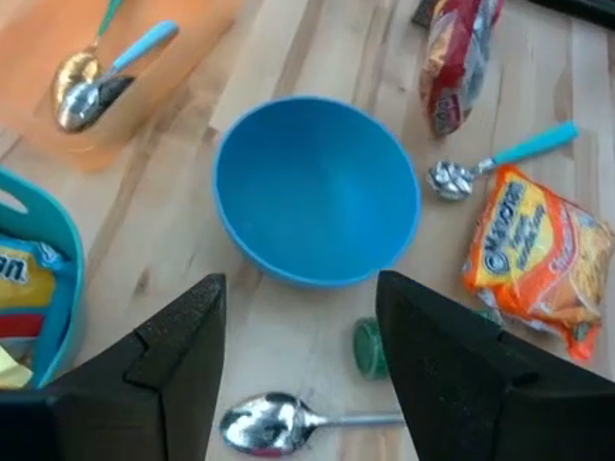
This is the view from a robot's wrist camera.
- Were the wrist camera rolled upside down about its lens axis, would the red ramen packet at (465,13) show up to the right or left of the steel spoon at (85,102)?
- Left.
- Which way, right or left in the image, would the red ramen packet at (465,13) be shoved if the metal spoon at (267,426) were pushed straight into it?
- Right.
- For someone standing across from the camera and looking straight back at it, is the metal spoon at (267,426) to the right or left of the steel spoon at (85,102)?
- Left.
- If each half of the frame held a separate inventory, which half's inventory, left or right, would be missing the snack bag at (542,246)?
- Left.
